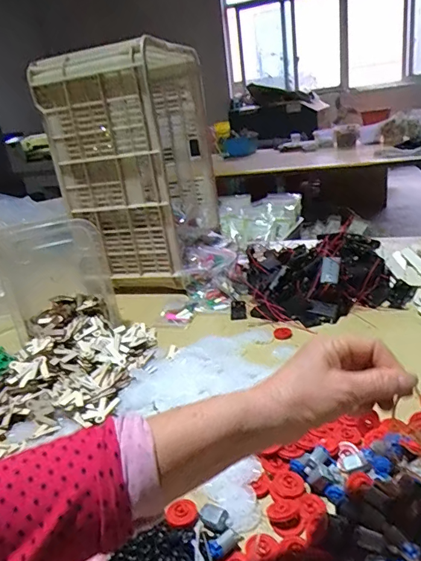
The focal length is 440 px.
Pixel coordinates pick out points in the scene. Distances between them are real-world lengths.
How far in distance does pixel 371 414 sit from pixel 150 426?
0.350 metres

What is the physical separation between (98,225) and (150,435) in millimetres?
753

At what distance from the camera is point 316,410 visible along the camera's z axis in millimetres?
317

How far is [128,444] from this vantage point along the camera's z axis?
0.293m

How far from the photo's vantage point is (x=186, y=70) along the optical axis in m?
1.088

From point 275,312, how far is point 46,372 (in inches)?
16.33

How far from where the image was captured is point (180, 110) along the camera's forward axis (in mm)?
1162

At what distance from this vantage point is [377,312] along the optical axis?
0.806 meters

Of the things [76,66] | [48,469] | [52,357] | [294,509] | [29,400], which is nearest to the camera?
[48,469]

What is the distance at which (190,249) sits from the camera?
41.08 inches

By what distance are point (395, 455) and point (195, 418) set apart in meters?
0.258

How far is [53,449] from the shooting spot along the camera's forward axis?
29.1 cm

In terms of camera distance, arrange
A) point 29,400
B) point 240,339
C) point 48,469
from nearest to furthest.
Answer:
1. point 48,469
2. point 29,400
3. point 240,339

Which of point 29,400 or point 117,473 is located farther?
point 29,400

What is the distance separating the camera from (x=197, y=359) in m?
0.683

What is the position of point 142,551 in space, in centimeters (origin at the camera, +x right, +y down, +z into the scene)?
(-6.5, 25.9, 41.8)

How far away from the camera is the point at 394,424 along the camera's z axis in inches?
21.25

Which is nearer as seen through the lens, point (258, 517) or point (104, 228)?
point (258, 517)

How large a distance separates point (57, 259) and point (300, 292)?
0.515 meters

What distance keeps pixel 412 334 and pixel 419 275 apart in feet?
0.501

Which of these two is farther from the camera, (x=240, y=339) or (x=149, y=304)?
(x=149, y=304)

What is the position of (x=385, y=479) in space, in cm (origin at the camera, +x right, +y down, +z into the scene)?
(17.4, 19.8, 43.6)

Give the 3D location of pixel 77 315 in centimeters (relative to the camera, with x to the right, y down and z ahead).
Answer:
(-25.2, 6.7, 82.8)
